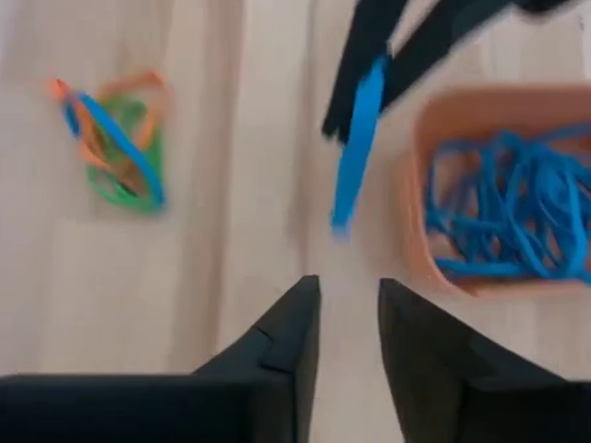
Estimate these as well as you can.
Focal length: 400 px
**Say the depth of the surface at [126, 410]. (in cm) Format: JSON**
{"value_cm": 3.6}

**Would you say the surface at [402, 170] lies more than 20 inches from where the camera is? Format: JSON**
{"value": false}

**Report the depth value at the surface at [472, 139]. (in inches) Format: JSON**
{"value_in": 9.3}

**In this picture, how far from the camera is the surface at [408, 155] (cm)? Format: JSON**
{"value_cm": 19.4}

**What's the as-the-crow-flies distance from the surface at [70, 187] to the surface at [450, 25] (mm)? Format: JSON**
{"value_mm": 216}

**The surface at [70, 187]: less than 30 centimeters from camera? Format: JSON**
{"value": true}

